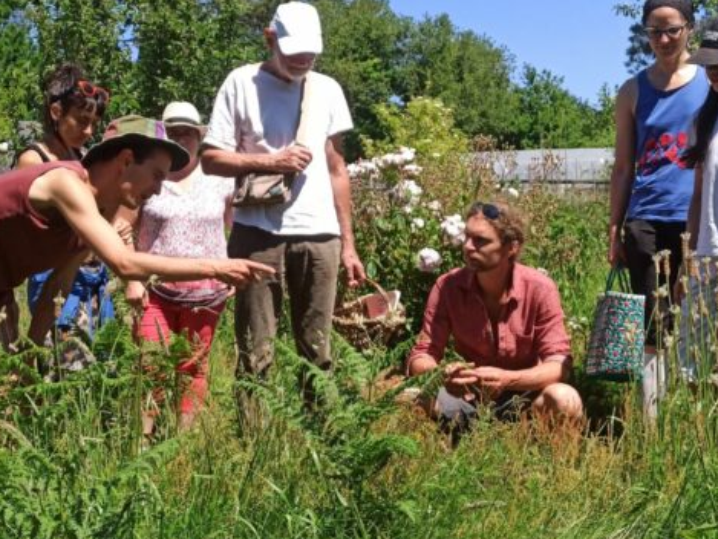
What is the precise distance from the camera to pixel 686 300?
3726 millimetres

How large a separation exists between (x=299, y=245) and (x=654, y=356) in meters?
1.41

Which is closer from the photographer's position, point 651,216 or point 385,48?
point 651,216

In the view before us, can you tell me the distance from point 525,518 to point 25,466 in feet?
4.38

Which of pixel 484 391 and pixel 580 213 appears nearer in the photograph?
pixel 484 391

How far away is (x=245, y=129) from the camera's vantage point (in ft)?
15.9

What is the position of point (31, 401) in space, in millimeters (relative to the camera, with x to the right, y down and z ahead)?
(-835, 338, 3213)

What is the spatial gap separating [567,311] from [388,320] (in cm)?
269

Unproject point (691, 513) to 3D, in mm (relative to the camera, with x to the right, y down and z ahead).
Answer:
(868, 639, 3184)

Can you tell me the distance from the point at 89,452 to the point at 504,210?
6.74 feet

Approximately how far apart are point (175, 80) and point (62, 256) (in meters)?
9.25

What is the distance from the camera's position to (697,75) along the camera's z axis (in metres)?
4.70

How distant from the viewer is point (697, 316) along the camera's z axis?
3597 mm

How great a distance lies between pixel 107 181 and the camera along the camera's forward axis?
3.79 m

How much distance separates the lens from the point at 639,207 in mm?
4714

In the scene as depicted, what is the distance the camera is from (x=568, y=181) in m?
11.7

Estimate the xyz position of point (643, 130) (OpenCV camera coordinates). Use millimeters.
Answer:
(1104, -537, 4721)

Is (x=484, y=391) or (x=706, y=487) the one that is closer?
(x=706, y=487)

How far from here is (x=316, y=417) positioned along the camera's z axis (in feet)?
10.8

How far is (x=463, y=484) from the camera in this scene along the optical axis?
3302 millimetres

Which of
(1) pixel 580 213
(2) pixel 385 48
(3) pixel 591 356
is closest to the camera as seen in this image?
(3) pixel 591 356

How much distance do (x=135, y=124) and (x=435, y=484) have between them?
56.0 inches

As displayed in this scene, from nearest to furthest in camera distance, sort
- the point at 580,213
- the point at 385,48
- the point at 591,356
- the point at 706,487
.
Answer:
the point at 706,487
the point at 591,356
the point at 580,213
the point at 385,48
